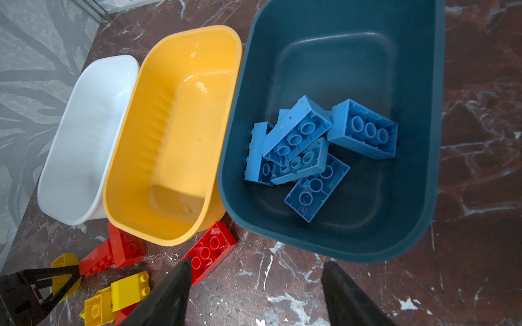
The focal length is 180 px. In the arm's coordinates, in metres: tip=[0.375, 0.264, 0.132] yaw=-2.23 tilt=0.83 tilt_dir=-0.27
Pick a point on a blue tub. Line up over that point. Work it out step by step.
Blue tub: pixel (338, 56)
Where the gripper would land: (294, 243)
Offset right in the image ≈ 0.069 m
Offset up in the image ≈ 0.203 m
Image right, in the arm's axes = (cos(yaw), sin(yaw)) = (cos(-2.23), sin(-2.23)) = (-0.612, -0.790)
Image up, in the arm's axes = (-sin(yaw), cos(yaw)) = (0.790, -0.612)
Move = offset right × image right + offset up × image up = 0.069 × (-0.612, -0.790) + 0.203 × (0.790, -0.612) = (0.118, -0.179) m
Target = tip + move = (0.375, 0.264) + (0.118, -0.179) = (0.493, 0.085) m
Distance to move = √(0.118² + (-0.179)²) = 0.214 m
Already lined up (within 0.02 m)? 0.214 ≥ 0.02, so no
